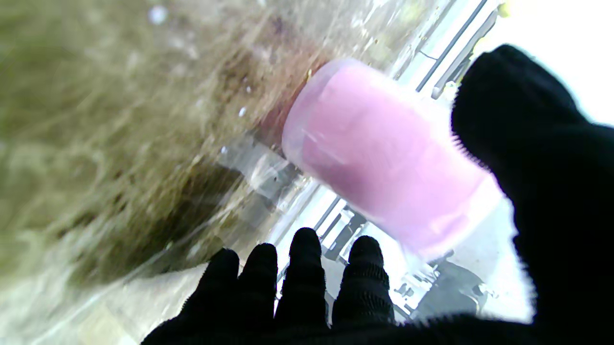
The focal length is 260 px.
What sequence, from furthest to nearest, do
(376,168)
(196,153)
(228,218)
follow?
(228,218) > (376,168) > (196,153)

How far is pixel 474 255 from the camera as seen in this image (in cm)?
36.2

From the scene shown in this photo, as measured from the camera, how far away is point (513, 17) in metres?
0.432

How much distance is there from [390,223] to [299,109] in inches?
2.43

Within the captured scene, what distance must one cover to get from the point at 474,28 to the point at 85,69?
1.892 feet

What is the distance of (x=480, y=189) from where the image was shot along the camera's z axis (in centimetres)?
9.1

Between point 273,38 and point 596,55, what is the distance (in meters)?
0.543

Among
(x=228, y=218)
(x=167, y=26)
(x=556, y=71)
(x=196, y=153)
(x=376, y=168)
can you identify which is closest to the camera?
(x=167, y=26)

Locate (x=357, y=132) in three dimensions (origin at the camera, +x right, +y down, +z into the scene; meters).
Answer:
(0.024, -0.016, 0.106)

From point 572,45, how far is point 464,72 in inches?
5.89

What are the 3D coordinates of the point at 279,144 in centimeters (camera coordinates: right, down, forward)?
(-0.9, -1.3, 13.1)

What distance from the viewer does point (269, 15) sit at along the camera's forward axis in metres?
0.071

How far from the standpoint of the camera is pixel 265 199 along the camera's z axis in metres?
0.167

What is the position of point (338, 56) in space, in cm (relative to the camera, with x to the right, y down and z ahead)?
(1.9, -5.5, 12.6)

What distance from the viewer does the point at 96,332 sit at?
9.5 cm

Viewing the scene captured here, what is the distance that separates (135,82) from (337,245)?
1.363 feet

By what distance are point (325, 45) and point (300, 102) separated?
0.082 ft

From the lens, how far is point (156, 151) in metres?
0.068

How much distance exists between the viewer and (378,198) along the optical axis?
10.6cm

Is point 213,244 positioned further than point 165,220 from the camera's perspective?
Yes

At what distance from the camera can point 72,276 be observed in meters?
0.069

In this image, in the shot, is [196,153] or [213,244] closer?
[196,153]

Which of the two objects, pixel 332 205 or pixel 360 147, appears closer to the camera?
pixel 360 147
